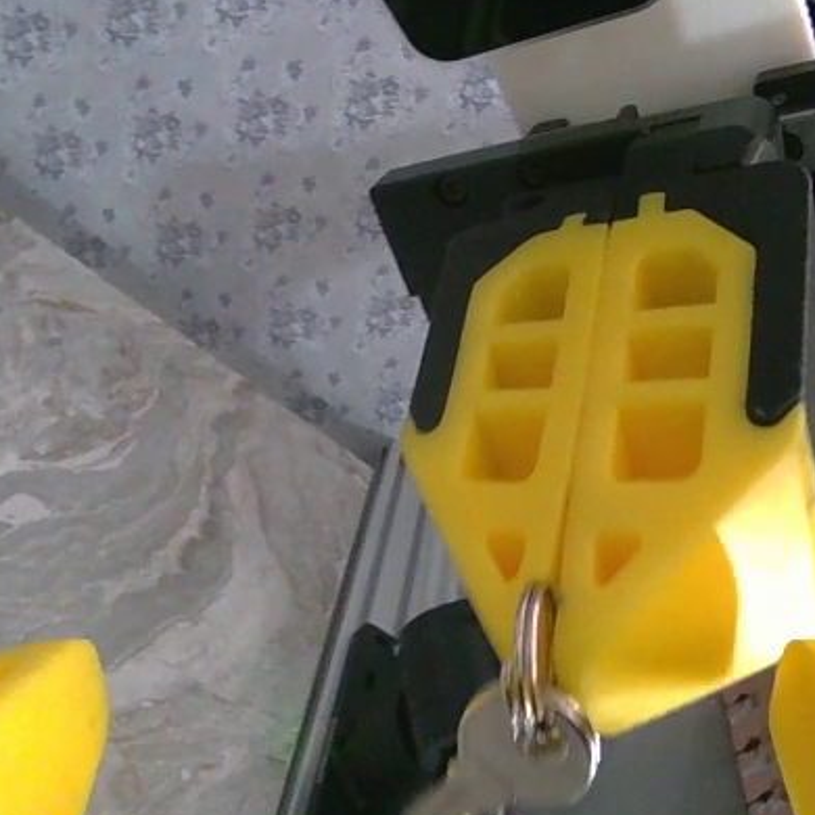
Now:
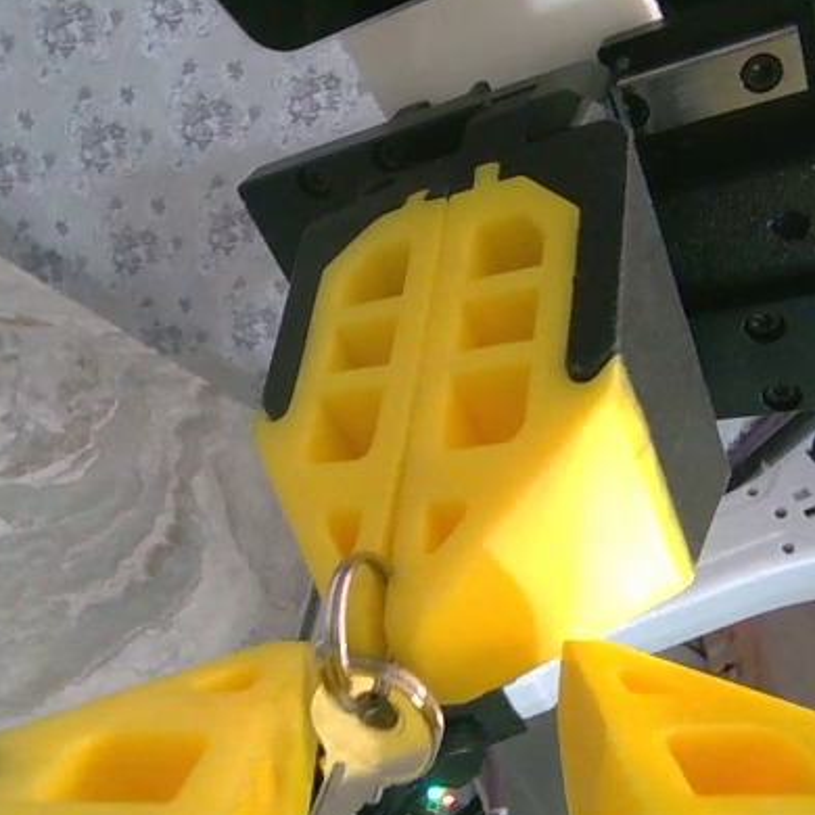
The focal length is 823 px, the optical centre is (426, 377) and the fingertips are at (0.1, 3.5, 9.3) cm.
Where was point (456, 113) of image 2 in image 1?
[610, 137]
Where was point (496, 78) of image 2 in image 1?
[645, 103]
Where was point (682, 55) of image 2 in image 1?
out of view
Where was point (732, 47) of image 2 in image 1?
out of view
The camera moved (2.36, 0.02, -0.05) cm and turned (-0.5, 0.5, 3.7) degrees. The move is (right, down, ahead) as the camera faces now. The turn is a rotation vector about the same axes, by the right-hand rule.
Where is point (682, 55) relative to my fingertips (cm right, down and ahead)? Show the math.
In image 1: out of view, so can't triangulate
Depth by eye ≈ 12.4 cm
Right of the camera = (x - centre x) · depth / focal length = (682 - 426) · 12.4 / 823 = 3.9 cm
Down from the camera = (y - centre y) · depth / focal length = (55 - 377) · 12.4 / 823 = -4.9 cm
Offset = (right, down, depth) - fingertips = (3.9, -4.9, 12.4) - (0.1, 3.5, 9.3) = (3.8, -8.4, 3.1) cm
Between the fingers? no
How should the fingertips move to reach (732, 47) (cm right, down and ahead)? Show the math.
In image 1: out of view, so can't triangulate
Depth by eye ≈ 12.1 cm
Right of the camera = (x - centre x) · depth / focal length = (732 - 426) · 12.1 / 823 = 4.5 cm
Down from the camera = (y - centre y) · depth / focal length = (47 - 377) · 12.1 / 823 = -4.9 cm
Offset = (right, down, depth) - fingertips = (4.5, -4.9, 12.1) - (0.1, 3.5, 9.3) = (4.4, -8.4, 2.8) cm
Between the fingers? no
